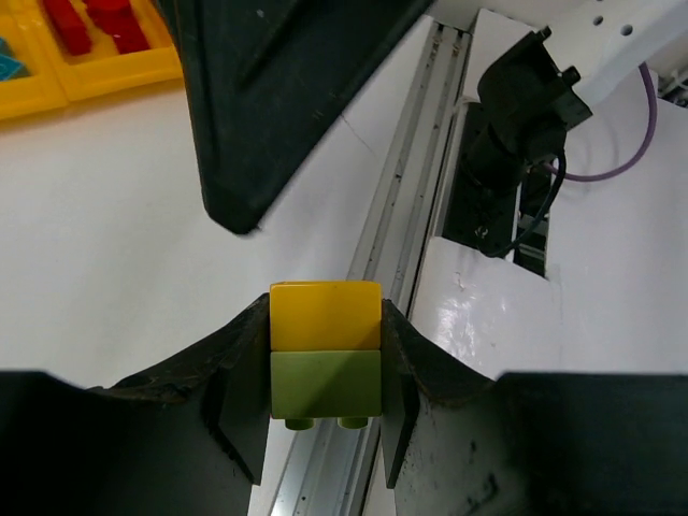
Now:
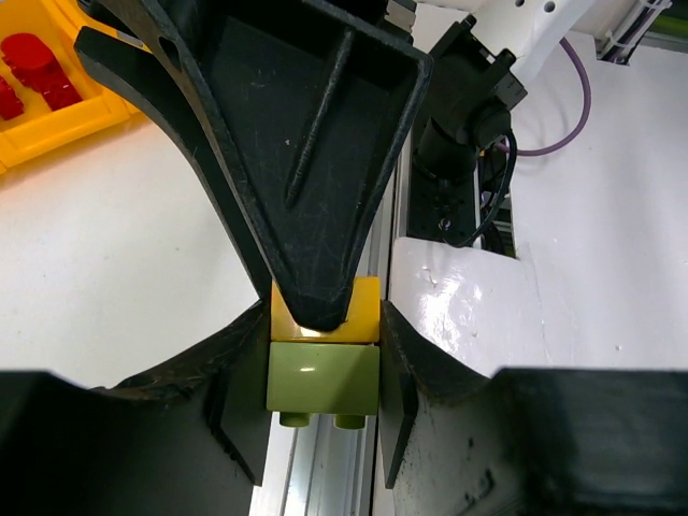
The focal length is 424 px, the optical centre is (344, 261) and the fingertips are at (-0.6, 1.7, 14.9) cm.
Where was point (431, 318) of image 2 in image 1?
[453, 321]
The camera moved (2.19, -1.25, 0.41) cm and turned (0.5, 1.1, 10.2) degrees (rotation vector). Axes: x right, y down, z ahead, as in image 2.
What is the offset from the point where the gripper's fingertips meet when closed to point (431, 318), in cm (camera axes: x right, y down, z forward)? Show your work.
Match in image 1: (453, 321)
Lens distortion: small
With the camera's turn undone = (453, 321) rotated by (-0.5, -1.1, -10.2) degrees = (454, 305)
Disparity in x = 454 − 431 = 23 px
Pixels from centre = 454 − 344 = 110 px
Depth = (focal length × move right − pixels from centre × move ahead) / disparity = (424 × 2.19 − 110 × 0.41) / 23 = (928.56 − 45.1) / 23 = 883.46 / 23 = 38.4 cm
Right of the camera = (x − centre x) × depth / focal length = (431 − 344) × 38.4 / 424 = 7.9 cm
Down from the camera = (y − centre y) × depth / focal length = (318 − 261) × 38.4 / 424 = 5.2 cm
Offset = (right, down, depth) − fingertips = (7.9, 5.2, 38.4) − (-0.6, 1.7, 14.9) = (8.5, 3.5, 23.5) cm
Would closing now pinch that exact spot? no
